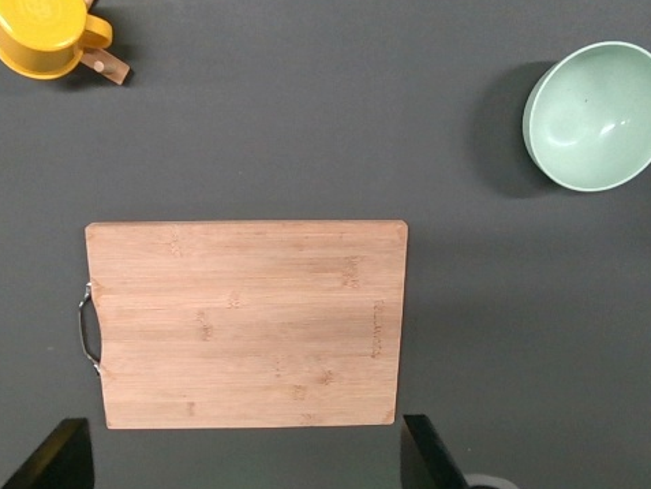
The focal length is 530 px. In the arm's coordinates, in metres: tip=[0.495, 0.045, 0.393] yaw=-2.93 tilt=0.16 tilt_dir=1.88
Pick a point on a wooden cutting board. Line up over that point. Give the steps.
Wooden cutting board: at (236, 323)
Going straight down, the gripper lands at: (264, 215)
Offset right in the picture ≈ -0.033 m
Offset up in the picture ≈ -0.115 m
Picture right, in the arm's axes = (cos(yaw), sin(yaw)) = (cos(-2.93), sin(-2.93)) = (-0.978, -0.210)
Picture up, in the arm's axes = (-sin(yaw), cos(yaw)) = (0.210, -0.978)
Move = offset right * picture right + offset up * picture up = -0.033 * (-0.978, -0.210) + (-0.115) * (0.210, -0.978) = (0.008, 0.119) m
Goal = tip + move = (0.495, 0.045) + (0.008, 0.119) = (0.503, 0.164) m
Length of the move = sqrt(0.008^2 + 0.119^2) = 0.119 m
Already lined up (within 0.02 m)? 0.119 >= 0.02, so no
